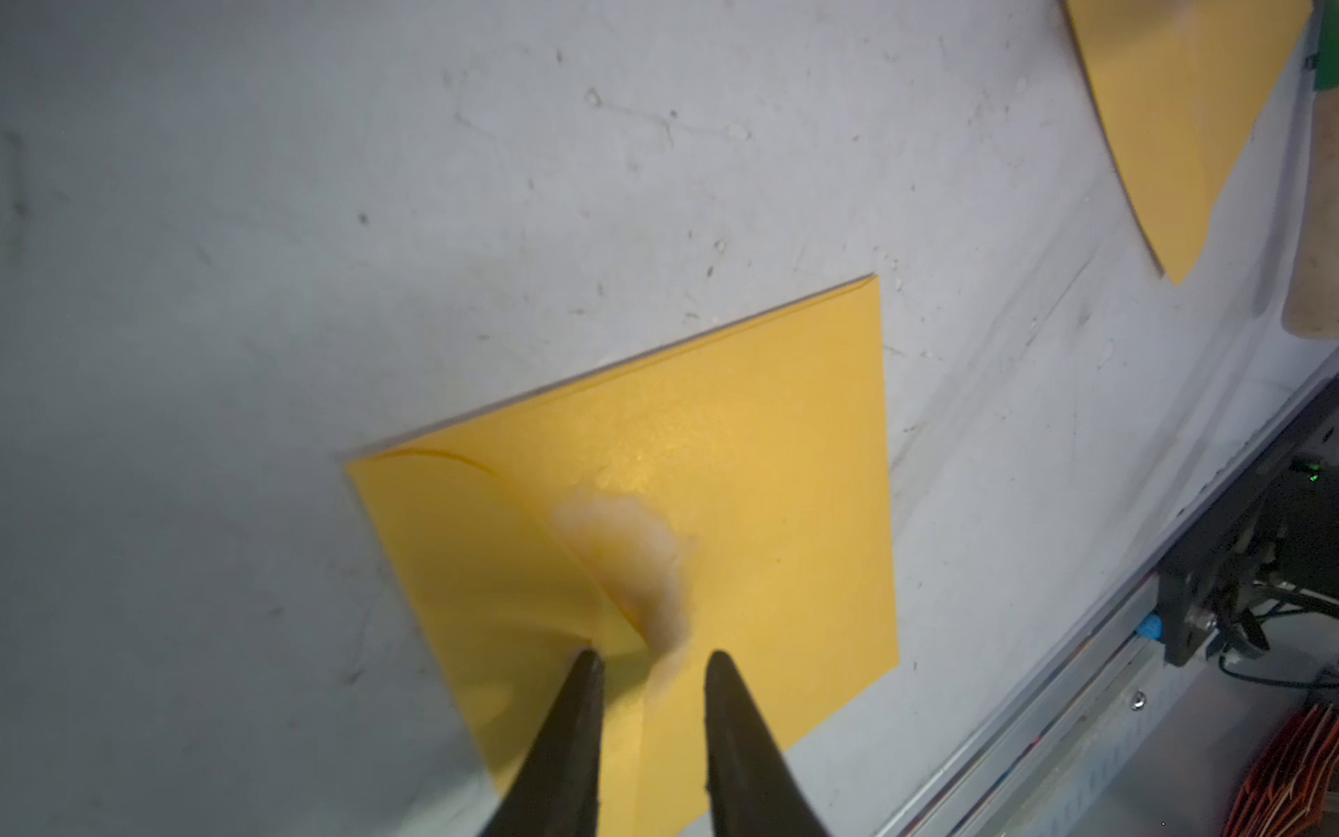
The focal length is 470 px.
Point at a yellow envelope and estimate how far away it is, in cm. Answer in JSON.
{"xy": [653, 515], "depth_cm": 9.5}
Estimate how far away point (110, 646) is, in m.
0.064
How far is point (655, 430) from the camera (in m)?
0.091
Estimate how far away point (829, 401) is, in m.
0.109
